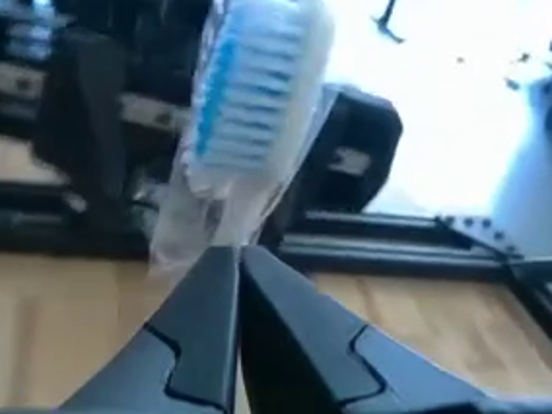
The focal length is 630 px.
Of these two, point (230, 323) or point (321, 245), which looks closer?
point (230, 323)

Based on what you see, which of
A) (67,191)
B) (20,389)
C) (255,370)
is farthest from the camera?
(67,191)

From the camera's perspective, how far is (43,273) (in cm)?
44.4

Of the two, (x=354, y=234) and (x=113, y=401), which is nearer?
(x=113, y=401)

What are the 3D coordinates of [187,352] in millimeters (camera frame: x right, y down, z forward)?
(-10, 16, 68)

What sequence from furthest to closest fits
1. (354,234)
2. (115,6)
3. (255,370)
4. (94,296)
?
(354,234) → (94,296) → (115,6) → (255,370)

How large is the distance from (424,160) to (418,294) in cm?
229.4

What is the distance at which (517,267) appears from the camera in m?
0.579

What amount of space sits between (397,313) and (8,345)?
0.959 ft

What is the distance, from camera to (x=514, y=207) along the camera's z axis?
262.2 cm

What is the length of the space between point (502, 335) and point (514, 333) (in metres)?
0.011

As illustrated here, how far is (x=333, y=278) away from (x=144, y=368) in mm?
473

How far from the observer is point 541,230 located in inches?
99.10

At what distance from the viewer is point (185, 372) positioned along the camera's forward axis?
0.064m

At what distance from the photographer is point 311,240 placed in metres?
0.542

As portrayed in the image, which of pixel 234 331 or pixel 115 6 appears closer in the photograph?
pixel 234 331

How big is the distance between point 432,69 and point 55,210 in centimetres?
359.3

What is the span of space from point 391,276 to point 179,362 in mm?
502

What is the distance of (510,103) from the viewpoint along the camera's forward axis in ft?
11.904

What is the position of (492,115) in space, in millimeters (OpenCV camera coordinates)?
(1098, -476, 3417)

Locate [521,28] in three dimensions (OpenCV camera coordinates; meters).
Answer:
(1.531, -1.134, 4.173)

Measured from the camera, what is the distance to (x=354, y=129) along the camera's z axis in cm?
28.8

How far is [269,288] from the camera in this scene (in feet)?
0.290
